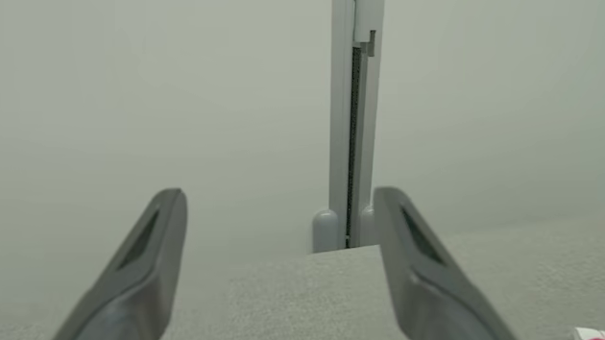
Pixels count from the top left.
is the vertical grey post near x=355, y=21 closer than 0.26 m to the camera
no
From this vantage point, how far off is the spot at x=135, y=16 (meters)? Just the number.
0.558
the depth at the spot at x=214, y=135 (meters)? Just the number.
0.635
Need depth of the spot at x=218, y=282 from the camera. Answer in meters. Just the number.
0.361
Depth reading at the spot at x=107, y=157 (meters)? Just the number.
0.613
